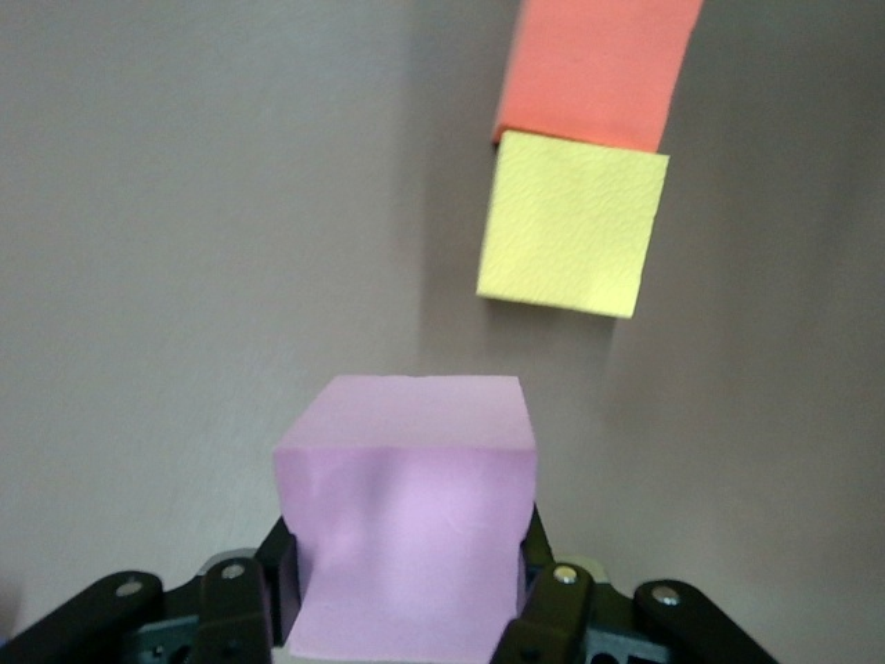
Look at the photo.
Operator: If paint floods the photo upward from the bottom, does the yellow block near (573, 208) stay clear of it longer than the orange block near (595, 65)?
Robot: No
Operator: If the image were rotated a full 360 degrees, which side would the orange block near (595, 65) be on, right or left?
Robot: Right
Operator: Suppose a depth-based mist overlay is applied to the picture. Which of the yellow block near (573, 208) or the pebbly-skinned purple foam cube near (407, 473) would be hidden more by the mist?
Robot: The yellow block
Operator: To grab the yellow block near (573, 208) from the side while staying clear of the pebbly-skinned purple foam cube near (407, 473), approach from its left or right side, camera's view?
Robot: Right
Operator: If a push sent the yellow block near (573, 208) sliding away from the pebbly-skinned purple foam cube near (407, 473), which direction would it head from the camera's viewpoint, right or left?
Robot: Right
Operator: Is `depth(the pebbly-skinned purple foam cube near (407, 473)) - depth(the yellow block near (573, 208))` negative or positive?
Robot: Negative
